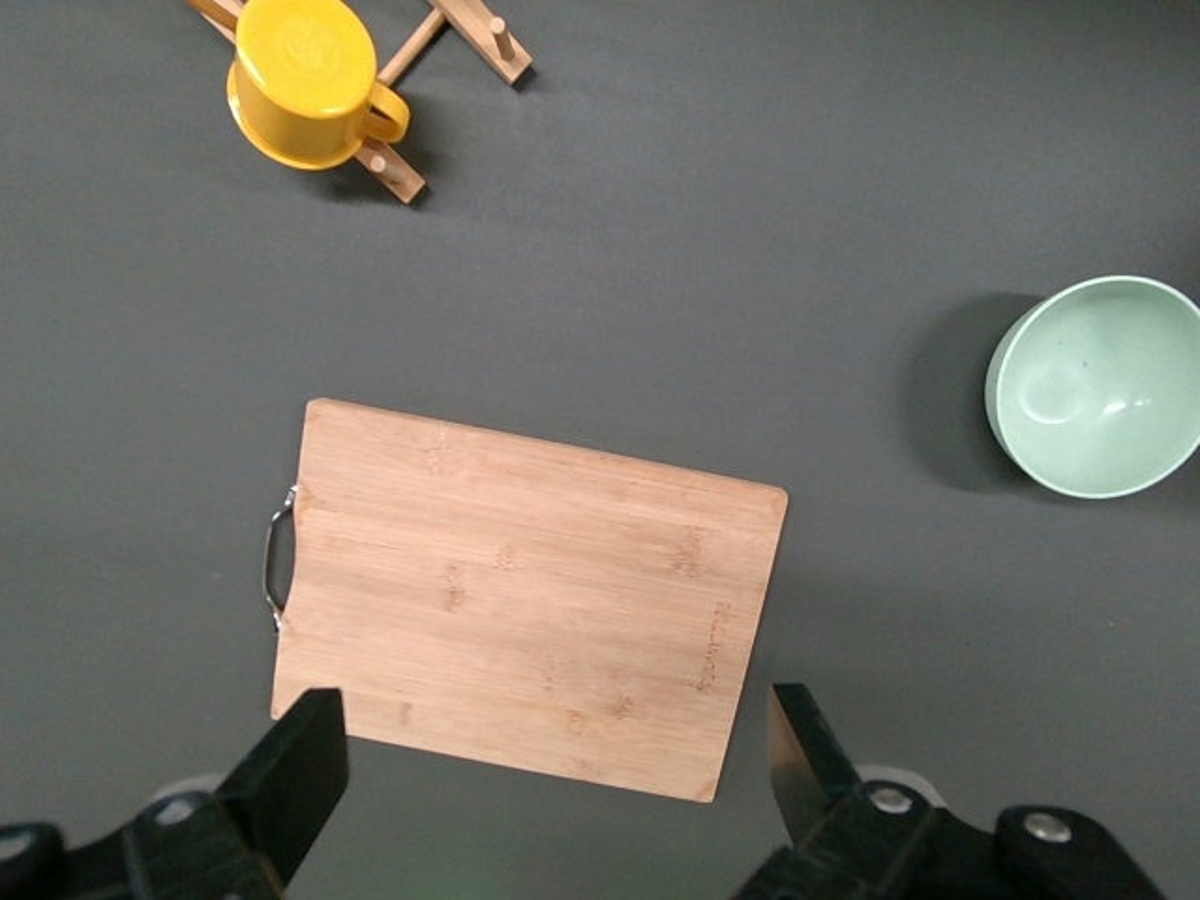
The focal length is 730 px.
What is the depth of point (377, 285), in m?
0.49
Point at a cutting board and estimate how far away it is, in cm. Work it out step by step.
Location: (531, 604)
Edges: (296, 558), (751, 647)
Apparent size = sqrt((751 - 296)**2 + (647 - 558)**2) = 464 px
Physical size ~ 32.8 cm
Depth = focal length * physical size / apparent size = 730 * 32.8 / 464 = 51.6 cm
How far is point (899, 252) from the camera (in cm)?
48.2
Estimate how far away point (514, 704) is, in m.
0.53
